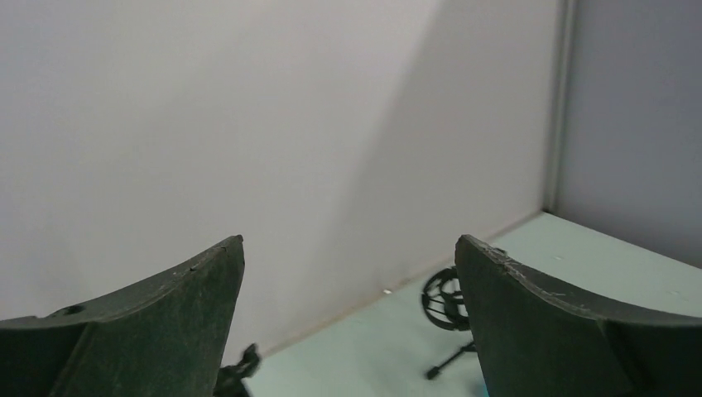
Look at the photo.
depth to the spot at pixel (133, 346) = 2.9 inches
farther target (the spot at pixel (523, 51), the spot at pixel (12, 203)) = the spot at pixel (523, 51)
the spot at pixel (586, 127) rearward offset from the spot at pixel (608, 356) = 29.5 inches
